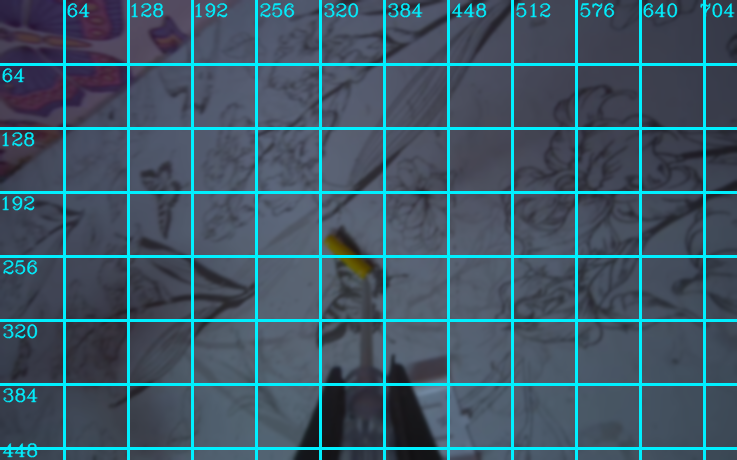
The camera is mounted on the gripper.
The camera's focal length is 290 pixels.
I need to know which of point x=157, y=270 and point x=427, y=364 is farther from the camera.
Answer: point x=157, y=270
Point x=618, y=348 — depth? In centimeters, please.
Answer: 16.1 cm
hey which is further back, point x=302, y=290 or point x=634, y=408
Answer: point x=302, y=290
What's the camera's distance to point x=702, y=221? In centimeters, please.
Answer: 14.9 cm
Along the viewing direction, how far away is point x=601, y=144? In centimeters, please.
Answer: 16.7 cm
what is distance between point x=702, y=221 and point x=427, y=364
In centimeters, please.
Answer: 16.5 cm
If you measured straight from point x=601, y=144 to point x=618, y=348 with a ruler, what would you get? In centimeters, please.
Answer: 10.5 cm
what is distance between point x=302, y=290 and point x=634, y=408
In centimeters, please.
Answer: 21.8 cm
